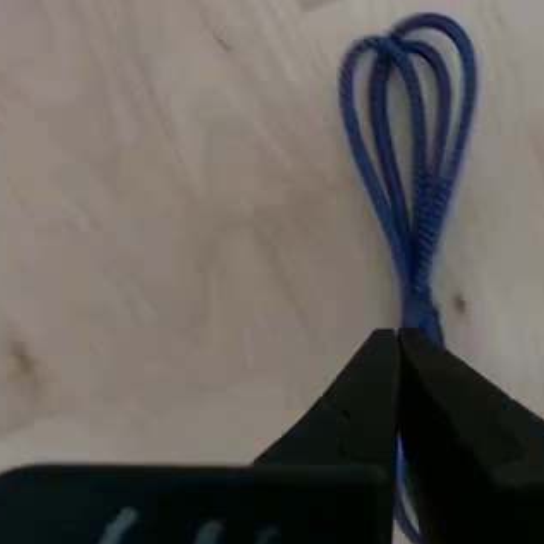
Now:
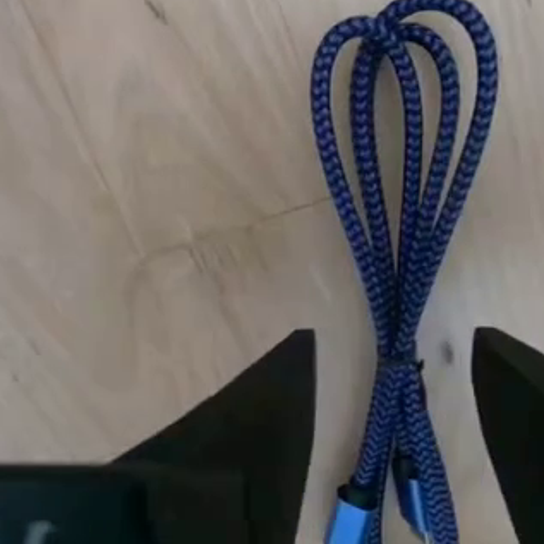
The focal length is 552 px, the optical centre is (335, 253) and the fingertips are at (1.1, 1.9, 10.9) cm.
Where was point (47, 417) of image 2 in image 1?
[141, 364]
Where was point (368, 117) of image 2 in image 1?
[382, 110]
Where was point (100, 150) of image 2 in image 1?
[183, 151]
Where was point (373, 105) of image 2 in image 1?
[386, 101]
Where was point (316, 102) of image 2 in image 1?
[343, 99]
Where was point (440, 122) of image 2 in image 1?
[439, 112]
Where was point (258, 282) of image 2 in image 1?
[304, 248]
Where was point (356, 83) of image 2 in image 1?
[372, 86]
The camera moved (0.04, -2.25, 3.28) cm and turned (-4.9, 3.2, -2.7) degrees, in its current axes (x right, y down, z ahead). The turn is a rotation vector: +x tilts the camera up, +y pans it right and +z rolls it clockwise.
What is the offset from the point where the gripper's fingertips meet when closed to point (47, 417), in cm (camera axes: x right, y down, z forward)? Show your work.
Match in image 1: (141, 364)
Lens distortion: small
Without the rotation = (141, 364) rotated by (4.9, -3.2, 2.7) degrees = (104, 307)
Parallax in y = 307 − 417 = -110 px
Pixels from centre = 307 − 253 = 54 px
Depth = (focal length × move down − pixels from centre × move ahead) ÷ parallax = (552 × (-2.25) − 54 × 3.28) ÷ (-110) = (-1242 − 177.12) ÷ (-110) = -1419.12 ÷ (-110) = 12.9 cm
Right of the camera = (x − centre x) × depth ÷ focal length = (47 − 335) × 12.9 ÷ 552 = -6.7 cm
Down from the camera = (y − centre y) × depth ÷ focal length = (417 − 253) × 12.9 ÷ 552 = 3.8 cm
From the fingertips = (right, down, depth) − fingertips = (-6.7, 3.8, 12.9) − (1.1, 1.9, 10.9) = (-7.8, 1.9, 2.0) cm
Is that point where the fingertips would close? no
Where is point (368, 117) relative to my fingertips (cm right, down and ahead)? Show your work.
Match in image 1: (382, 110)
Lens distortion: small
Without the rotation = (382, 110) rotated by (4.9, -3.2, 2.7) degrees = (360, 61)
Parallax in y = 61 − 117 = -56 px
Pixels from centre = 61 − 253 = -192 px
Depth = (focal length × move down − pixels from centre × move ahead) ÷ parallax = (552 × (-2.25) − (-192) × 3.28) ÷ (-56) = (-1242 − (-629.76)) ÷ (-56) = -612.24 ÷ (-56) = 10.9 cm
Right of the camera = (x − centre x) × depth ÷ focal length = (368 − 335) × 10.9 ÷ 552 = 0.7 cm
Down from the camera = (y − centre y) × depth ÷ focal length = (117 − 253) × 10.9 ÷ 552 = -2.7 cm
From the fingertips = (right, down, depth) − fingertips = (0.7, -2.7, 10.9) − (1.1, 1.9, 10.9) = (-0.4, -4.6, 0.0) cm
Is that point where the fingertips would close? no
